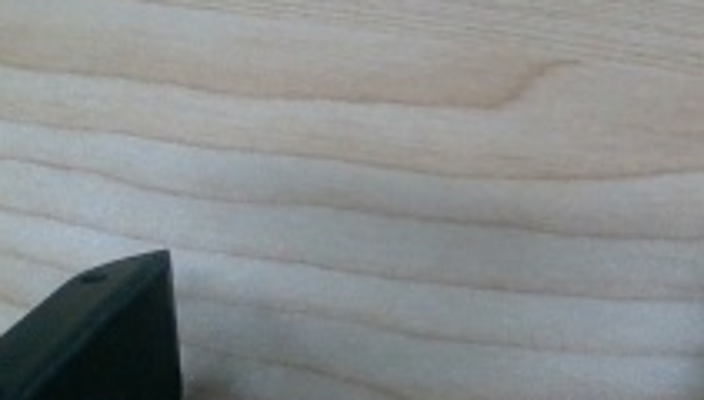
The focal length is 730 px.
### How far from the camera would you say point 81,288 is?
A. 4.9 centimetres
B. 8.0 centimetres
B

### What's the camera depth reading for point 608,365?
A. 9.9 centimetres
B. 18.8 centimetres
A

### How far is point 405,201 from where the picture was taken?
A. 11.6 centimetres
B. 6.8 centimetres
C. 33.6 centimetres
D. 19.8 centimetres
A

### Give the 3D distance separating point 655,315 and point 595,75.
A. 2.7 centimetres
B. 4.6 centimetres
B

